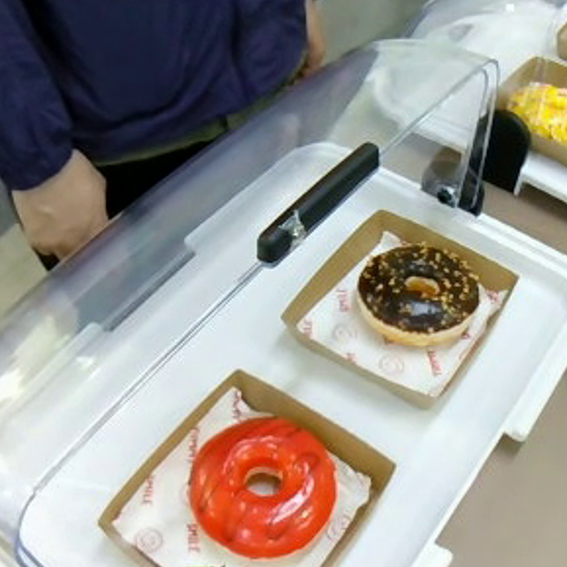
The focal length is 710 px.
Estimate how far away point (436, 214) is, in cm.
59.9
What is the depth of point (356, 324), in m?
0.54
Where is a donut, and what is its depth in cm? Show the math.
Position in the image: (252, 524)
Opposite edges: (189, 487), (334, 487)
Span in the image = 334 − 189 = 145 px
Actual span ≈ 8.9 cm
Distance = focal length × actual span / span in the image = 710 × 8.9 / 145 = 43.6 cm
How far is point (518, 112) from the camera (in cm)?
68.5
